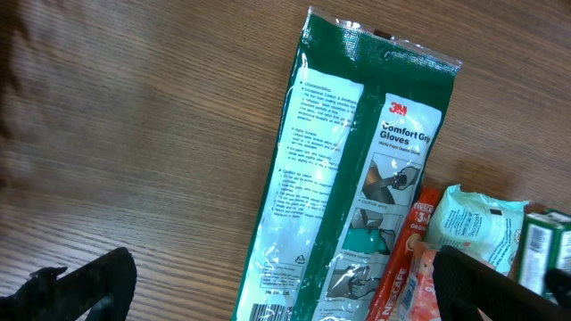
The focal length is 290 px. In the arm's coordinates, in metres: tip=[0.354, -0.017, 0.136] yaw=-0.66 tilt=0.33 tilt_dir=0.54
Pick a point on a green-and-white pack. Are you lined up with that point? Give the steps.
Green-and-white pack: pixel (546, 254)
Spot straight below the gripper: (263, 174)
Error right in the picture ≈ 0.249 m
Error up in the picture ≈ -0.070 m
Picture right, in the arm's axes = (cos(yaw), sin(yaw)) = (cos(-0.66), sin(-0.66)) = (0.790, -0.613)
Picture up, in the arm's axes = (-sin(yaw), cos(yaw)) = (0.613, 0.790)
Move = error right * picture right + error up * picture up = 0.249 * (0.790, -0.613) + (-0.070) * (0.613, 0.790) = (0.154, -0.208) m
Target = tip + move = (0.354, -0.017) + (0.154, -0.208) = (0.508, -0.225) m
Distance to move = sqrt(0.154^2 + (-0.208)^2) = 0.259 m
Lined up (within 0.02 m)? 0.259 >= 0.02, so no
